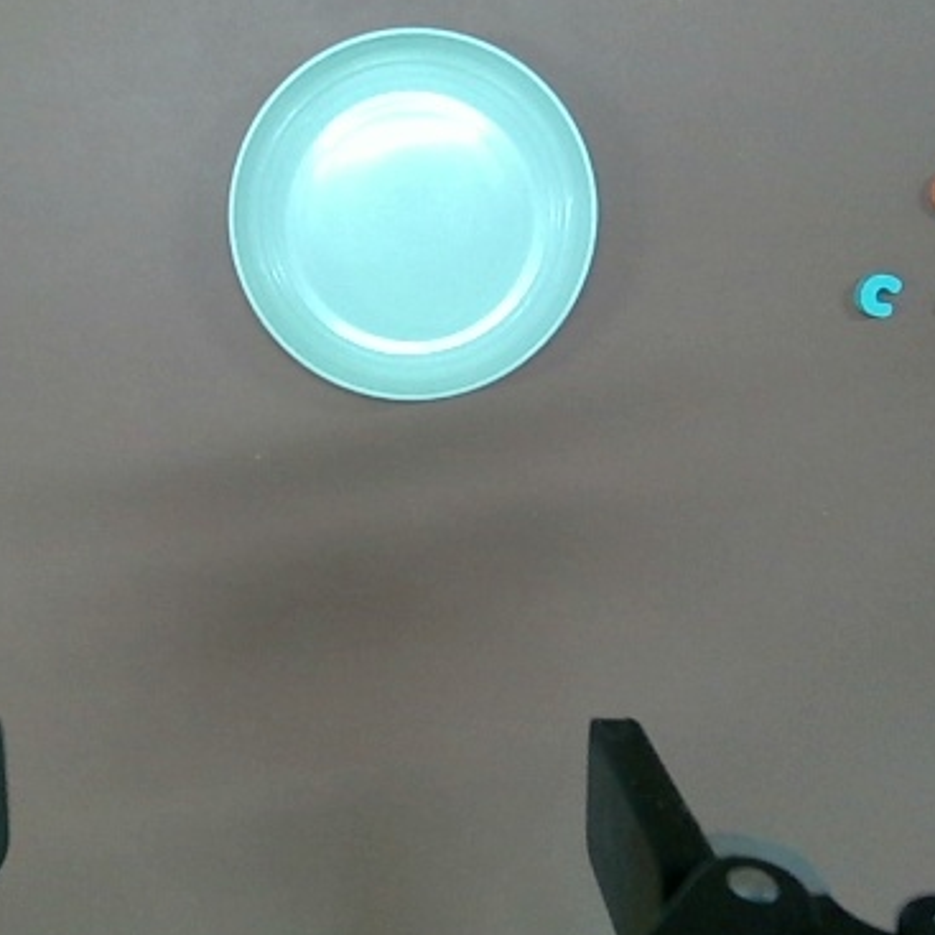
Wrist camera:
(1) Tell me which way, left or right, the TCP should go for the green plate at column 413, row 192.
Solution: right
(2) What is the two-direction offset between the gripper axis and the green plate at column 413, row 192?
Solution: right by 1.5 in / up by 4.9 in
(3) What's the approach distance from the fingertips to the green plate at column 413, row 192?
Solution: about 15.4 in
